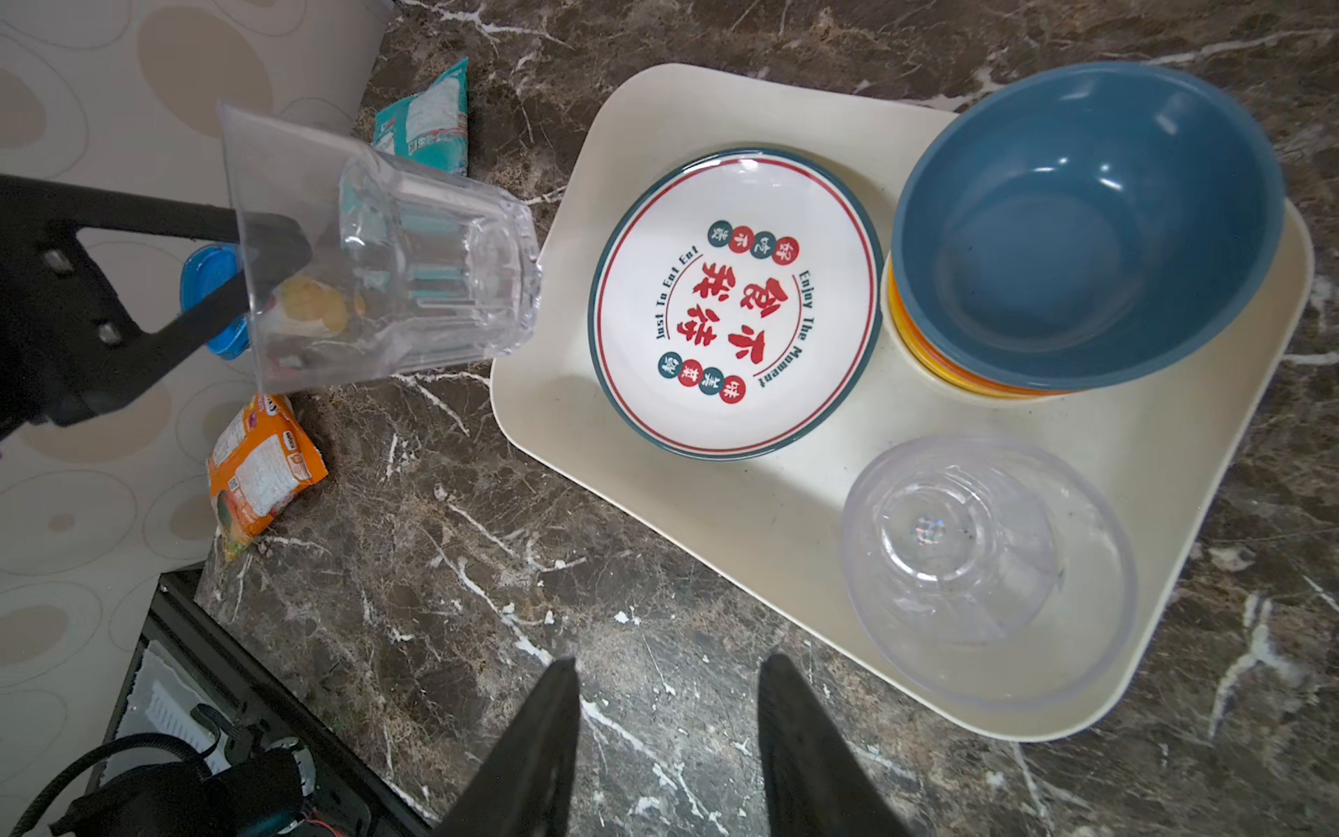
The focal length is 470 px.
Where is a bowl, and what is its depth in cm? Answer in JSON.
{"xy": [1090, 222], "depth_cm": 19.9}
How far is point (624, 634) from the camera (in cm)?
34.4
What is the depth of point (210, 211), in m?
0.162
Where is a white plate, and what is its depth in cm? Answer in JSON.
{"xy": [732, 326], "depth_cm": 32.3}
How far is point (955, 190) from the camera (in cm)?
20.8
